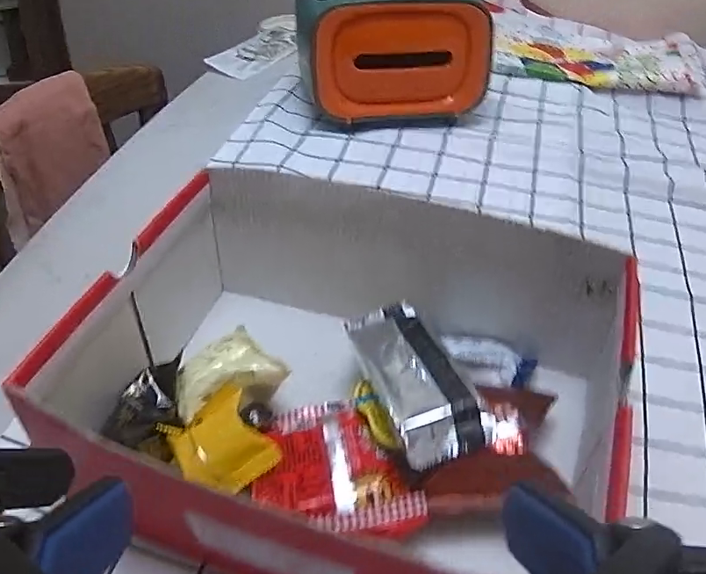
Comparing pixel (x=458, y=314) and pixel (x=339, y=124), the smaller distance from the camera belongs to pixel (x=458, y=314).
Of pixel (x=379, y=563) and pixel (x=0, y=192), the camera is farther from pixel (x=0, y=192).
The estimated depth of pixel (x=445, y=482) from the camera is 31.9 centimeters.
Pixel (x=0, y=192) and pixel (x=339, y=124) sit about 41.3 centimeters from each other.
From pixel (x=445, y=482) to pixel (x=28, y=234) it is 65.7 centimeters.
